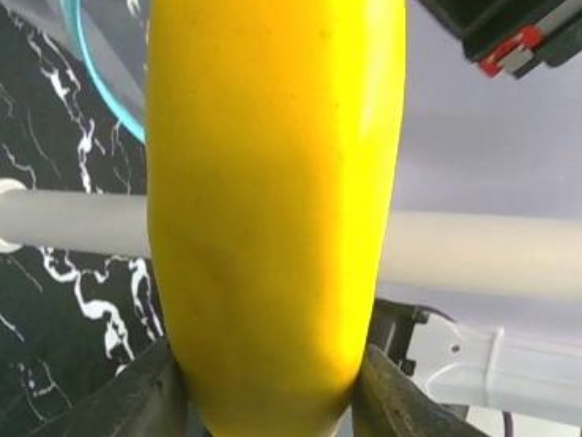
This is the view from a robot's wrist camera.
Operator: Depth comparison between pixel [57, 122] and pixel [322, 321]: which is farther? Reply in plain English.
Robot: Pixel [57, 122] is further.
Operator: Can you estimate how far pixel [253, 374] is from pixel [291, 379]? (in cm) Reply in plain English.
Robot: My estimate is 0.6 centimeters.
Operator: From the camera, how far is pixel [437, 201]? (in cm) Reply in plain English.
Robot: The depth is 83.6 centimeters.
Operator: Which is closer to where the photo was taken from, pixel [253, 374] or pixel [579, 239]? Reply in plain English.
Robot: Pixel [253, 374], by the look of it.
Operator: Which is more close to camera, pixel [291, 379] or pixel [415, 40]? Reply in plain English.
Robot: That would be pixel [291, 379].
